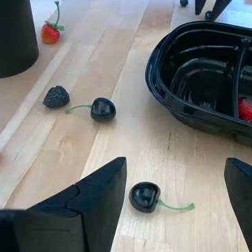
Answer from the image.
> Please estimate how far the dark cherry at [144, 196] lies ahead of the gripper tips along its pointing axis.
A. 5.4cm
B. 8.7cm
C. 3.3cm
A.
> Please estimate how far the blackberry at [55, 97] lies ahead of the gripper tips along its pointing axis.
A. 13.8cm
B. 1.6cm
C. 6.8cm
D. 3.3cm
A.
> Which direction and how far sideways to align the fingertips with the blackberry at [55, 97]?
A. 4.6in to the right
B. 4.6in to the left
B.
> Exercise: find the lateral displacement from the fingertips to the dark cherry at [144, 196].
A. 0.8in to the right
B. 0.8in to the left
B.
